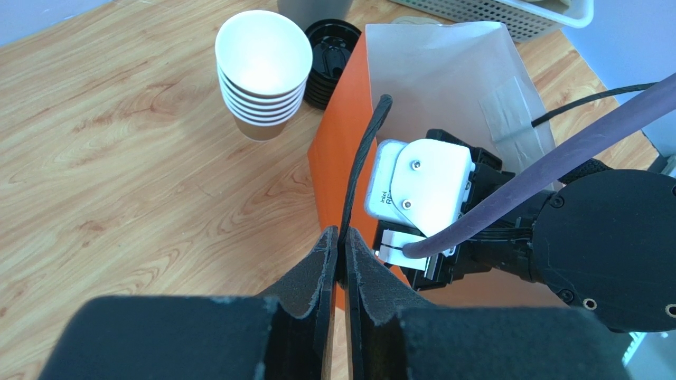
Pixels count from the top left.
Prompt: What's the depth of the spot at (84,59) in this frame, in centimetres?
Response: 42.5

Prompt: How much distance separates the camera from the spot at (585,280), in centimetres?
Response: 12.8

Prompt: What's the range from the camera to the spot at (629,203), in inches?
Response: 4.7

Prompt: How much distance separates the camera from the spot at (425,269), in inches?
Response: 7.5

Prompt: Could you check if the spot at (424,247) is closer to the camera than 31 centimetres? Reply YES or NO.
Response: YES.

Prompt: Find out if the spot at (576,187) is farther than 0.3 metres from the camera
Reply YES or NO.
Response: NO.

